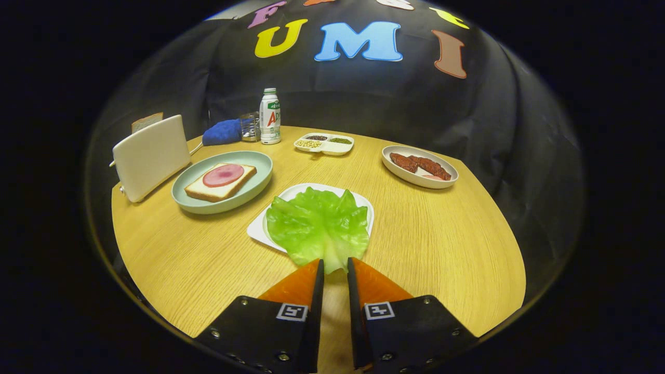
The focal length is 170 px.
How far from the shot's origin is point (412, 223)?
0.247 metres

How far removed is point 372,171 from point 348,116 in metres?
0.392

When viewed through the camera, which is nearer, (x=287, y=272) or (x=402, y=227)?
(x=287, y=272)

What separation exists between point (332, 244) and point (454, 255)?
0.187 metres

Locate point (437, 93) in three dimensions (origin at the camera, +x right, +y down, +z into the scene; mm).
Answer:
(394, -449, 464)

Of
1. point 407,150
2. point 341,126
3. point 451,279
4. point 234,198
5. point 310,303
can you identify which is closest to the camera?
point 310,303

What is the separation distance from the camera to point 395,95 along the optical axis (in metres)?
0.528

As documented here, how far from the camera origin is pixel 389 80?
49.9 cm

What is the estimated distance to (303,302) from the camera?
0.246ft

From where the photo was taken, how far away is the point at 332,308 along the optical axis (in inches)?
5.16

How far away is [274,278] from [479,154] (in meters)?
0.810

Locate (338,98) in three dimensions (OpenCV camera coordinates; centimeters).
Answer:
(0.8, -45.2, 60.0)

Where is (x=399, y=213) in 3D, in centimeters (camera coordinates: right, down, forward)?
(10.3, 3.7, 26.5)

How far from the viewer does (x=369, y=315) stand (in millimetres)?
58

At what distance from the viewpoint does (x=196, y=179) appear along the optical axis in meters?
0.262

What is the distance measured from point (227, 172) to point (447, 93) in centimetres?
78.6

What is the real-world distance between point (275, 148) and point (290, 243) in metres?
0.388

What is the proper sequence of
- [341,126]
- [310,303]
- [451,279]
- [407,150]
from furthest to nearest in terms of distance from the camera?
[341,126] > [407,150] > [451,279] > [310,303]

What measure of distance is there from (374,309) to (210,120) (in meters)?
1.403

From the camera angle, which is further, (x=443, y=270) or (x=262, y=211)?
(x=262, y=211)

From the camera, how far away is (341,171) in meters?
0.367

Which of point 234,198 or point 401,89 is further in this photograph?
point 401,89

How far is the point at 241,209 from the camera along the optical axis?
0.240 m
